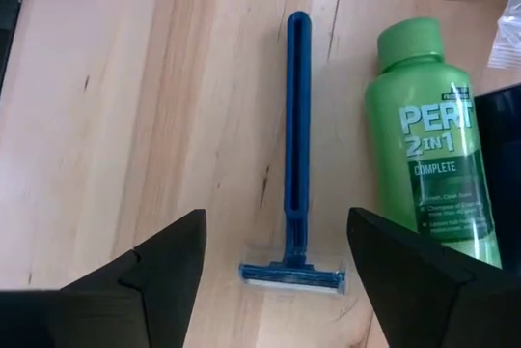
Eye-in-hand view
**How far away from the fingertips is the blue razor located at (296, 154) (cm)? Tell me briefly.**
approx 3.1 centimeters

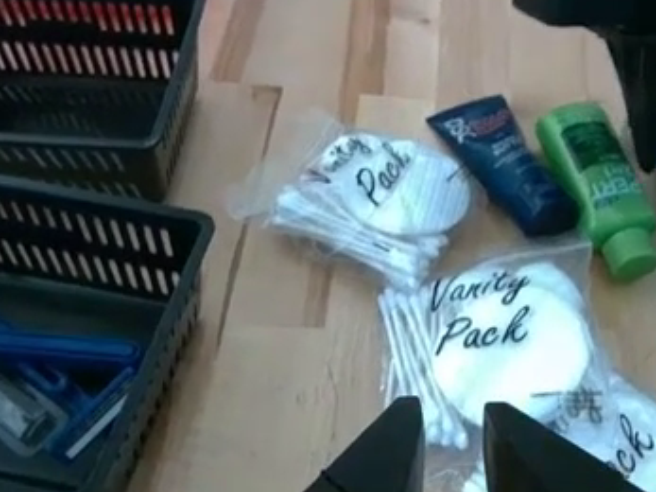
**How far away from the fingertips is the white cotton swab packs located at (498, 332) (cm)? Tell me briefly.**
approx 12.7 centimeters

